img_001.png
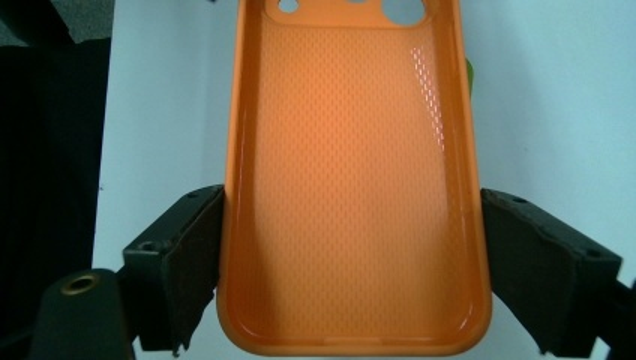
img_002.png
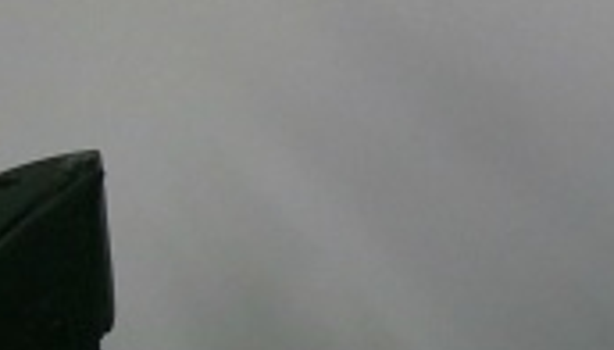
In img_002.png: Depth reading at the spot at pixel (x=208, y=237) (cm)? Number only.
14.5
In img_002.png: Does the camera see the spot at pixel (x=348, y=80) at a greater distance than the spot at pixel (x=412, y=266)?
yes
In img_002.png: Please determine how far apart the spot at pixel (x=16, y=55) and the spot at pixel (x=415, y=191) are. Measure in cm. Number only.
9.5
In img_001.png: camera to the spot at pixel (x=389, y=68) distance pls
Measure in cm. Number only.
9.7
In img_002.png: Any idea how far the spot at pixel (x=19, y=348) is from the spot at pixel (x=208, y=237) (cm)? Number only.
7.0
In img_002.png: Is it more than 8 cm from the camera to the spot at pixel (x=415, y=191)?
yes
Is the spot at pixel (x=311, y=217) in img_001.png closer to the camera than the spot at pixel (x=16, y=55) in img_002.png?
yes
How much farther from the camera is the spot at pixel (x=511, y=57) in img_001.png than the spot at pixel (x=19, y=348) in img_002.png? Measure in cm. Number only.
14.0
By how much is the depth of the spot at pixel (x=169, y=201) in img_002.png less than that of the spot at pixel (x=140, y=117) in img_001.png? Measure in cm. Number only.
4.7
